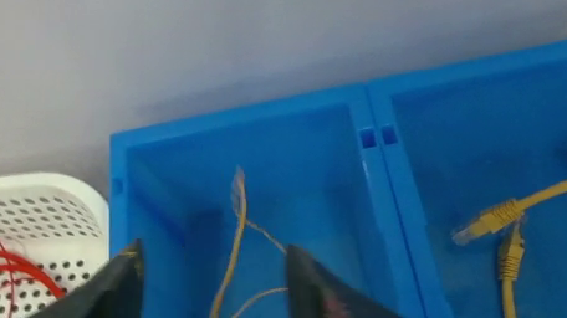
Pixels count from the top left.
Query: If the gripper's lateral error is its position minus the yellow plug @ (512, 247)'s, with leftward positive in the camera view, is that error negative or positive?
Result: positive
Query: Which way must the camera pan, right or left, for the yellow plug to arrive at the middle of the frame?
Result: right
